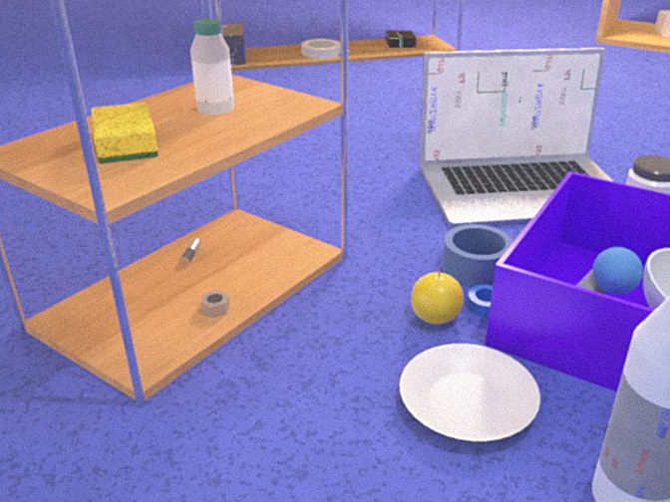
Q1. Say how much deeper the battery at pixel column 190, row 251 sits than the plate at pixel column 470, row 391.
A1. Close to 22.2 centimetres.

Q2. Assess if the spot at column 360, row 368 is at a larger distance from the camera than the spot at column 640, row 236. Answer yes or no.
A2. No.

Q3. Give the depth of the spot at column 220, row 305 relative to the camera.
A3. Maybe 88.6 centimetres.

